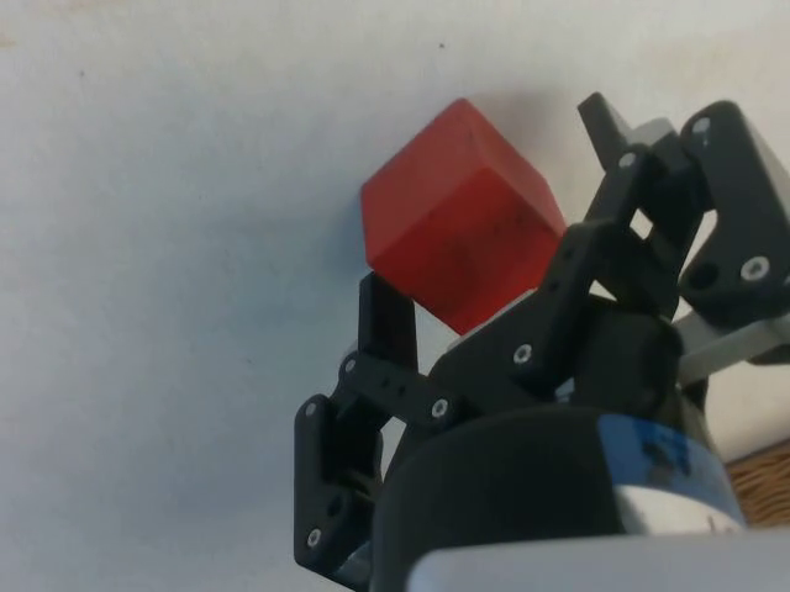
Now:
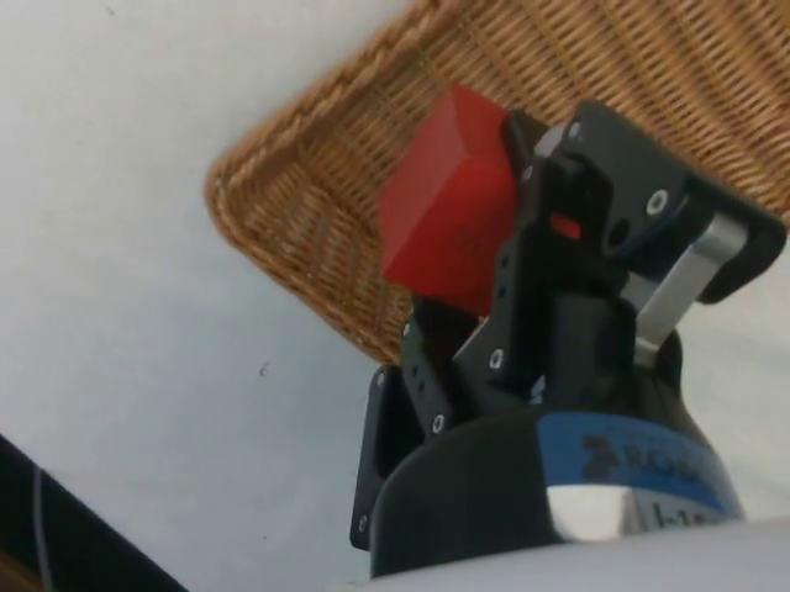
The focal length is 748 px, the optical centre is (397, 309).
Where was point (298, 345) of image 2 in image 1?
out of view
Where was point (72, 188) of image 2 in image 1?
out of view
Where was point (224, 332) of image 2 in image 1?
out of view
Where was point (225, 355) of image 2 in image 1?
out of view
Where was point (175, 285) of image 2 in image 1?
out of view
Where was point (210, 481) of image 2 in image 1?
out of view
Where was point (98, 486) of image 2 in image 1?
out of view
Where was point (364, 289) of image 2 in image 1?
out of view
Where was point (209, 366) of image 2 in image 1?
out of view
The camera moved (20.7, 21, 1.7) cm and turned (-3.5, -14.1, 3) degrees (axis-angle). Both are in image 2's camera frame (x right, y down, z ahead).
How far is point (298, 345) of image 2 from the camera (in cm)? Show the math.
Match in image 1: out of view, so can't triangulate
Estimated depth ≈ 50.1 cm
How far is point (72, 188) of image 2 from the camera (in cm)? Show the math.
Match in image 1: out of view, so can't triangulate
Estimated depth ≈ 43.1 cm
